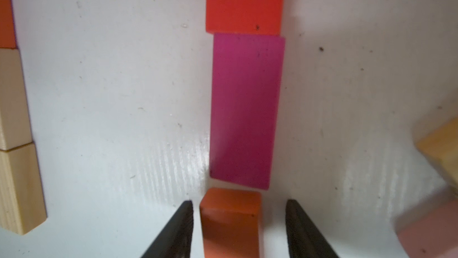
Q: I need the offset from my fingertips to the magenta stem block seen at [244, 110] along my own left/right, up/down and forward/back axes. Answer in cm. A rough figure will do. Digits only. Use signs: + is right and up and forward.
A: [+0, +5, +1]
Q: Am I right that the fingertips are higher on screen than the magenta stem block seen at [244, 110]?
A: no
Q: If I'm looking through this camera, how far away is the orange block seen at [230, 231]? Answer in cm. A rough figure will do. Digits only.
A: 9
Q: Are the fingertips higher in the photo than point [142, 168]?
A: no
